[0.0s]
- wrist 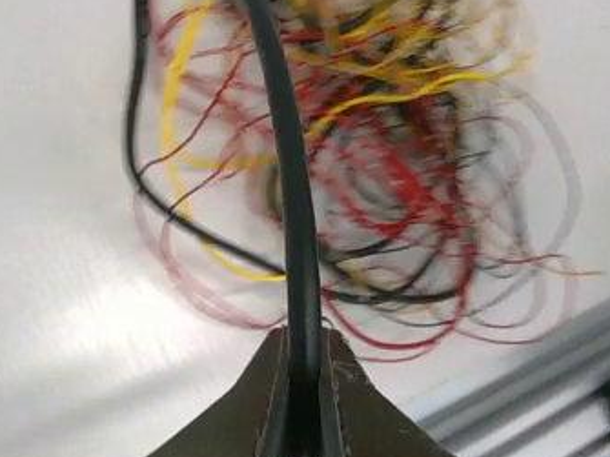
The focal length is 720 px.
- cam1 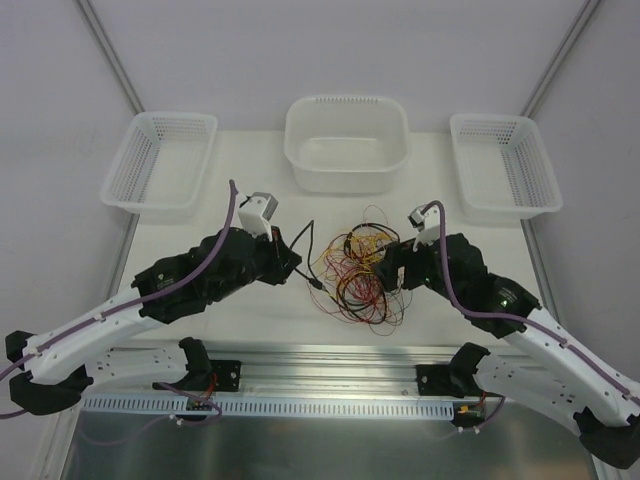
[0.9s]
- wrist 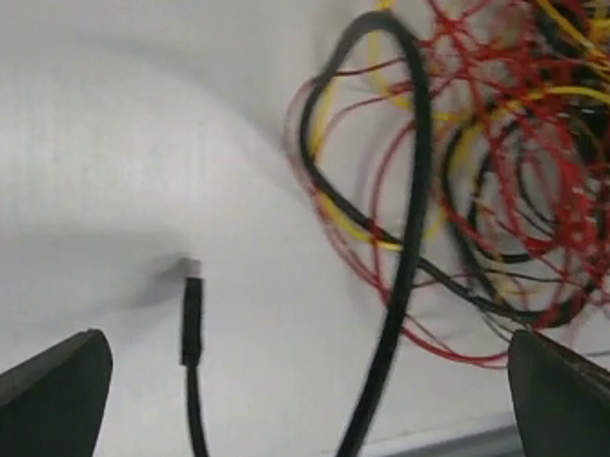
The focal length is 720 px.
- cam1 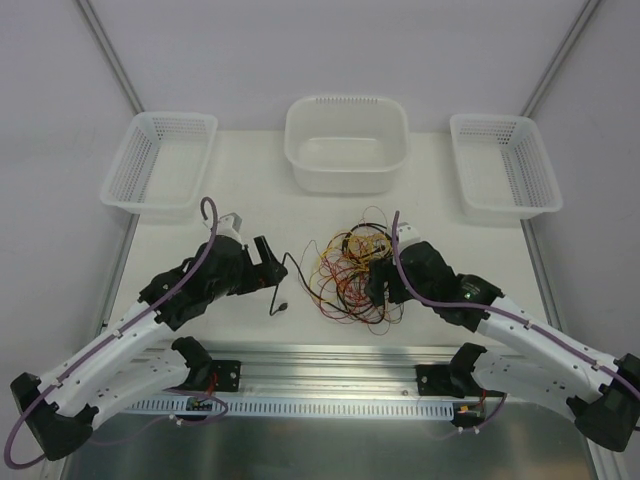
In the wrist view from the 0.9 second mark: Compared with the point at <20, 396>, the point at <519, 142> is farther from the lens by 27 centimeters.
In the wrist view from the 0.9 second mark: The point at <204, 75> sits 29 centimeters from the camera.
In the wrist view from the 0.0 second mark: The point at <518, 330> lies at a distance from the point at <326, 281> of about 14 centimeters.
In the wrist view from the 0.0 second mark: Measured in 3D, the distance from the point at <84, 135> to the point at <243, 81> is 9 centimeters.
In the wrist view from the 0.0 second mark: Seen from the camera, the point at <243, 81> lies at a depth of 41 centimeters.
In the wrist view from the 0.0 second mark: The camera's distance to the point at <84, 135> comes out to 37 centimeters.
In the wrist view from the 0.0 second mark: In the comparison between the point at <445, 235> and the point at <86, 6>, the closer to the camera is the point at <86, 6>.
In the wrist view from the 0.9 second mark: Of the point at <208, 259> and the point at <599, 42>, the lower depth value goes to the point at <208, 259>.
